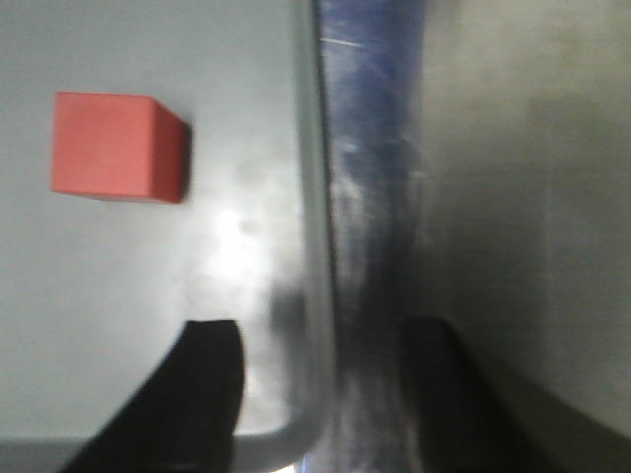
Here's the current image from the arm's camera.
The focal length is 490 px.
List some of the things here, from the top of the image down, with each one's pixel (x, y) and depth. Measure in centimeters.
- red cube: [106, 146]; 16.9 cm
- gray tray: [94, 295]; 20.3 cm

